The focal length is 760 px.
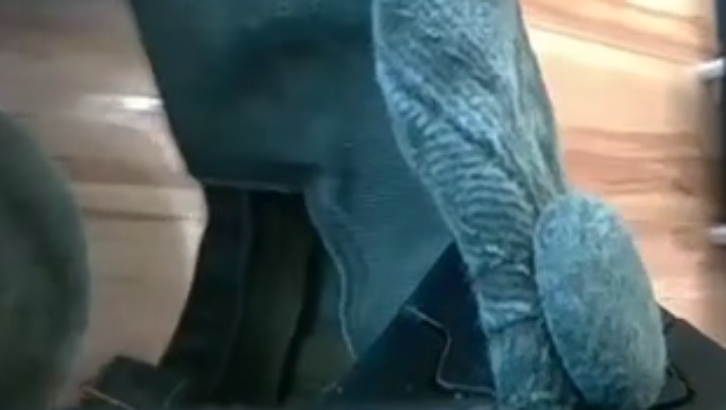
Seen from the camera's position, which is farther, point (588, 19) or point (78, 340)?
point (588, 19)

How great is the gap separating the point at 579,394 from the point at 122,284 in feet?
0.803

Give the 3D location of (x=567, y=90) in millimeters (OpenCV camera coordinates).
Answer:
(112, -63, 402)

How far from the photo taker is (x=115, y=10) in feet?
0.952

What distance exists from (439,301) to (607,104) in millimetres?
370

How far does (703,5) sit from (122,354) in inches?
15.85

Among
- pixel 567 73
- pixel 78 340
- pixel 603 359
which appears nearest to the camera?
pixel 603 359

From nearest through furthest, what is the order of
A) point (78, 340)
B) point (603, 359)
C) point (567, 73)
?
point (603, 359) < point (78, 340) < point (567, 73)

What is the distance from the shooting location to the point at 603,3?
42.2cm

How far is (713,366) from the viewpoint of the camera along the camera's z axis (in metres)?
0.064

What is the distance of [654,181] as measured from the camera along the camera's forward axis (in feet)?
1.417

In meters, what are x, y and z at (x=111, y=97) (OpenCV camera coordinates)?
(-0.091, -0.040, 0.288)

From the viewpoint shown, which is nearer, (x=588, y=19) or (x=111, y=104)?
(x=111, y=104)

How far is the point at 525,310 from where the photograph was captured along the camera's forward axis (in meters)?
0.072

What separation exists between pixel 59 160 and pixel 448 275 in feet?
0.740

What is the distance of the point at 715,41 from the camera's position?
47.3cm

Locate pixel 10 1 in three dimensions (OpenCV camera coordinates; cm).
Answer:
(-12.0, -7.1, 27.1)

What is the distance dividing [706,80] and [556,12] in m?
0.133

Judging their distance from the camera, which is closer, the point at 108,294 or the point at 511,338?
the point at 511,338

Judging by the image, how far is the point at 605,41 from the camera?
421mm

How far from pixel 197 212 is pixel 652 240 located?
0.860 feet

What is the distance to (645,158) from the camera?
1.411 ft

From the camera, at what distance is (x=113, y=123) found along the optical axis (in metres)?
0.288
